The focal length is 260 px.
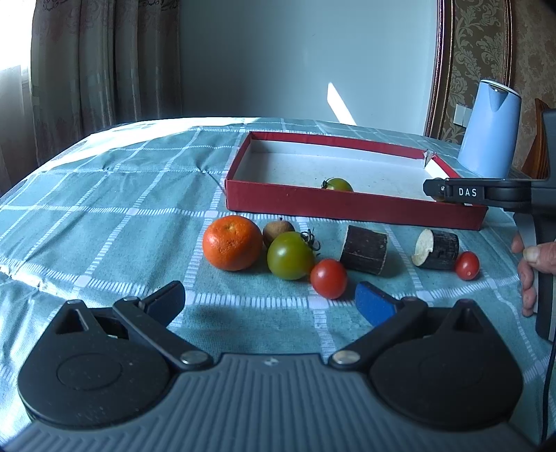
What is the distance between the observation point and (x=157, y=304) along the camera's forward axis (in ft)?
0.338

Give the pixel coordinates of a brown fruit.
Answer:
(278, 231)

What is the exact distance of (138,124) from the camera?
59.7 cm

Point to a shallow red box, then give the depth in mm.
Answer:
(348,205), 242 mm

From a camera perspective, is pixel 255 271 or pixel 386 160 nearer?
pixel 255 271

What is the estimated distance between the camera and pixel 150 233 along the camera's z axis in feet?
0.720

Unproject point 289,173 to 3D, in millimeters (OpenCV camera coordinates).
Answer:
(26, -61, 336)

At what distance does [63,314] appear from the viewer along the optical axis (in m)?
0.068

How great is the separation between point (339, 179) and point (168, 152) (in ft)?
0.943

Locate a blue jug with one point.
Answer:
[488, 128]

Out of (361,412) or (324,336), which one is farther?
(324,336)

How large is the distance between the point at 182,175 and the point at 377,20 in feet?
3.573

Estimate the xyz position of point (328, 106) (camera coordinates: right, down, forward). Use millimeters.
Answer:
(264, -514, 1071)

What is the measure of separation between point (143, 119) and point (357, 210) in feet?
3.825

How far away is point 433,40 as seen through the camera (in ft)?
2.380

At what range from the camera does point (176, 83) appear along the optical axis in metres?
1.140

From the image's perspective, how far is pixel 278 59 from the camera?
1.014 meters

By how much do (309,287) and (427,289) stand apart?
0.101m

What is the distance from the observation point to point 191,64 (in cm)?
110.1

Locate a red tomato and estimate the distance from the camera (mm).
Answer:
(328, 278), 162 mm

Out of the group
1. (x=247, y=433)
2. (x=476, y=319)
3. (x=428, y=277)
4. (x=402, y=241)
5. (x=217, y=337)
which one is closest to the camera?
(x=247, y=433)

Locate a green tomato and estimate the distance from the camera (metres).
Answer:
(336,184), 0.248 metres
